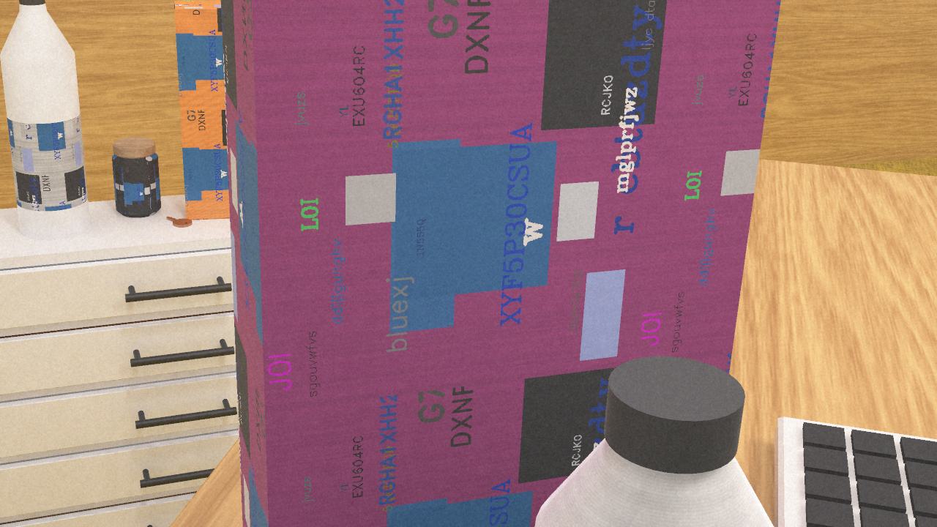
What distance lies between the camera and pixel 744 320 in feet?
1.999

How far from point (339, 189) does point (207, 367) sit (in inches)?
52.39

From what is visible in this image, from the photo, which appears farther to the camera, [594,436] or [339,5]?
[594,436]

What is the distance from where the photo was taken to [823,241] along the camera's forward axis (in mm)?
721

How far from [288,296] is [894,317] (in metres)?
0.410

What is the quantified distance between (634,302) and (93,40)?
2.544 m

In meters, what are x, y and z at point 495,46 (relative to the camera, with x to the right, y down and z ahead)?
(0.007, -0.057, 0.309)

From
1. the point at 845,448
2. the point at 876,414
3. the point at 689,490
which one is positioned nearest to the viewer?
the point at 689,490

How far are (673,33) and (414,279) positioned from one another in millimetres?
99

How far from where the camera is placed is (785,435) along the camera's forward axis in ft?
1.556

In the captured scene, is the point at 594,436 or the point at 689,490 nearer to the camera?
the point at 689,490

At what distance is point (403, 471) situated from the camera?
1.148 ft

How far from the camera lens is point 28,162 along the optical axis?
1.471m

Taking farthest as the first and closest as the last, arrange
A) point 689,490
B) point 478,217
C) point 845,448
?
1. point 845,448
2. point 478,217
3. point 689,490

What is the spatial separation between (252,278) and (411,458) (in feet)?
0.237

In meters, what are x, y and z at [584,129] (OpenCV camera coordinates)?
(0.032, -0.037, 0.326)

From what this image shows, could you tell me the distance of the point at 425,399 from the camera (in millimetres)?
343

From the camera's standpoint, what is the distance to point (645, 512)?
9.98 inches

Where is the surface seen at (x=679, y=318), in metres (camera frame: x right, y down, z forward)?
(0.065, 0.017, 0.361)

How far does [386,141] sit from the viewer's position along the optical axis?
0.309 meters

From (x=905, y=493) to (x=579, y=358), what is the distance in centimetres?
16.4

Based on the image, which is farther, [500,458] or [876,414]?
[876,414]

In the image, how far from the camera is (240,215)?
1.119ft
